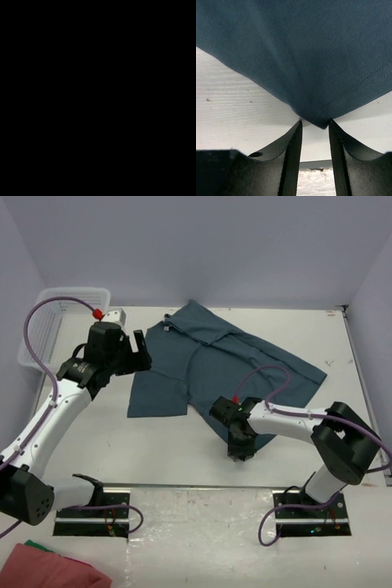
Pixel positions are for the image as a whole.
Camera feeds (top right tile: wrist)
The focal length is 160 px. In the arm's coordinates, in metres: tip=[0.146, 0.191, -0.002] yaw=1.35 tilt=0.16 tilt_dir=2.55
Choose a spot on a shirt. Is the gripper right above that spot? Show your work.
Shirt: pixel (314, 49)
Where the gripper would land: (315, 119)
Offset right in the image ≈ -0.001 m
Offset up in the image ≈ 0.069 m
Image right, in the arm's axes = (cos(yaw), sin(yaw)) = (cos(1.35), sin(1.35)) = (0.219, 0.976)
Image up, in the arm's axes = (-sin(yaw), cos(yaw)) = (-0.976, 0.219)
Move = offset right * image right + offset up * image up = -0.001 * (0.219, 0.976) + 0.069 * (-0.976, 0.219) = (-0.068, 0.014) m
New position = tip + move = (0.146, 0.191) + (-0.068, 0.014) = (0.078, 0.205) m
Distance to move = sqrt((-0.068)^2 + 0.014^2) = 0.069 m
Lined up (within 0.02 m)? 0.069 >= 0.02, so no
